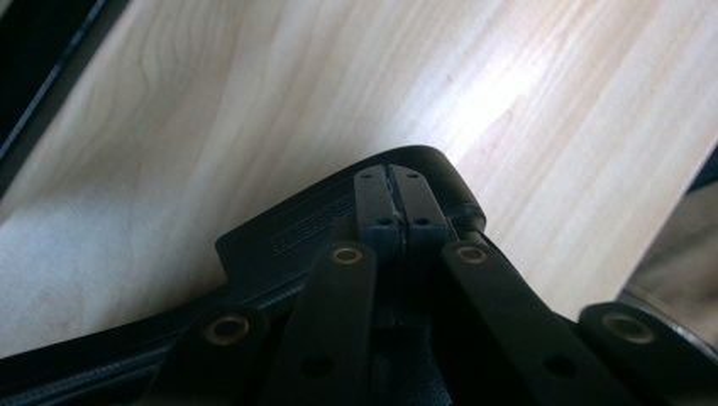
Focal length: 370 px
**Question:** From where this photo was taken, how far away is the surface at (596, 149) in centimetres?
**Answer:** 20.6

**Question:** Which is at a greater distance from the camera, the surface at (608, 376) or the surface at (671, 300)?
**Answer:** surface at (671, 300)

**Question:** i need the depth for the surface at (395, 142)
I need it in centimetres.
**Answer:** 18.8

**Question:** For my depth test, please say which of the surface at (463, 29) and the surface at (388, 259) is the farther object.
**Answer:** surface at (463, 29)

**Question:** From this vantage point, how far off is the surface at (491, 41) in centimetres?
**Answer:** 19.0

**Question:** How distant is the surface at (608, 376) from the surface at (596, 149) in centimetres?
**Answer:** 19.5

